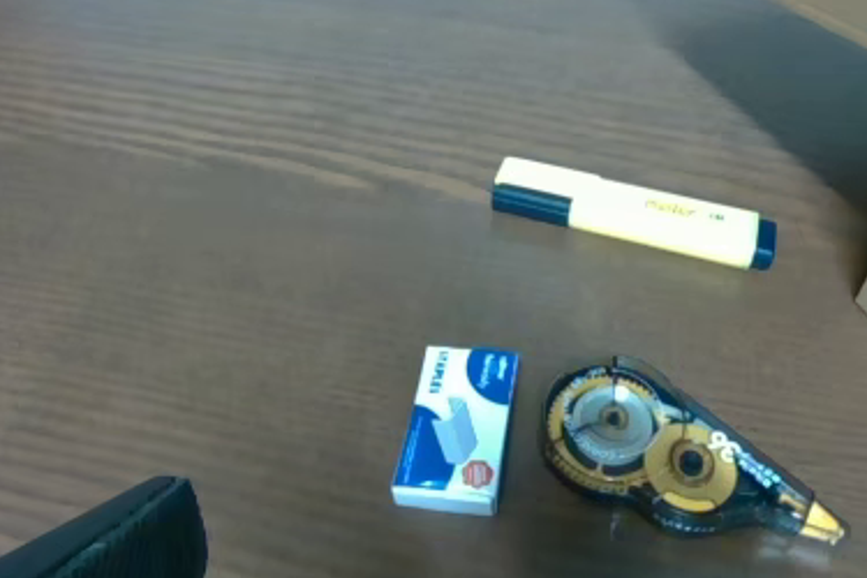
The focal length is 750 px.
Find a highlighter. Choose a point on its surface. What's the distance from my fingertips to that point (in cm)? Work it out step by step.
Where the fingertips would meet: pixel (533, 521), depth ≈ 9.5 cm
Highlighter: pixel (553, 195), depth ≈ 30.8 cm
Forward = object depth - fingertip depth = 30.8 - 9.5 = 21.3 cm
Right of the fingertips ≈ 0.6 cm
Down from the fingertips ≈ -5.9 cm
Straight-line distance = √(forward² + right² + down²) = √(21.3² + 0.6² + (-5.9)²) = 22.1 cm
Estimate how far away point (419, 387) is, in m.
0.240
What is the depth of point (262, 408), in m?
0.248
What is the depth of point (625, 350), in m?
0.273
